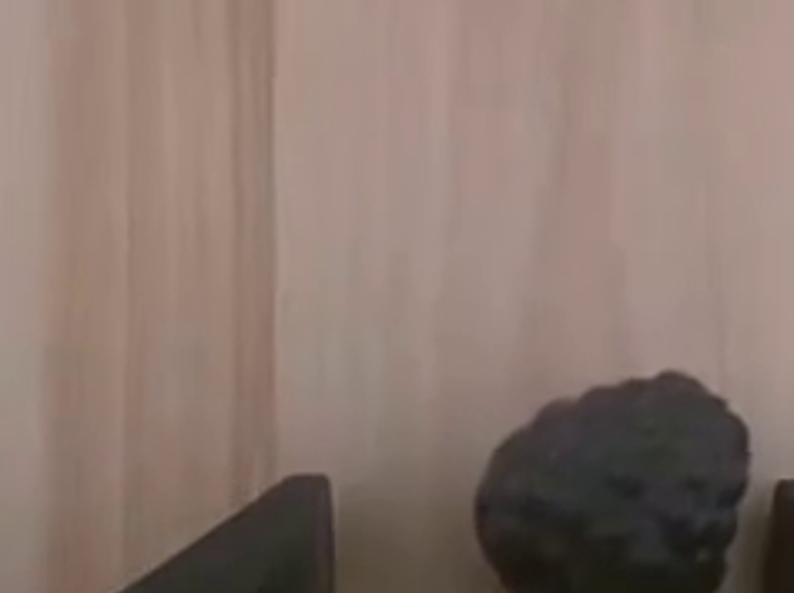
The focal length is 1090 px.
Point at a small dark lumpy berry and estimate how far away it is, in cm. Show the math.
Position in the image: (614, 510)
Edges: (488, 472), (731, 538)
Size in pixels = √((731 - 488)² + (538 - 472)²) = 252 px
Real size ≈ 2.2 cm
Depth = focal length × real size / size in pixels = 1090 × 2.2 / 252 = 9.5 cm
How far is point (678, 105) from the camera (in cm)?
11.1
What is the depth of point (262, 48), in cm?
11.4
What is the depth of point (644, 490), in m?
0.091
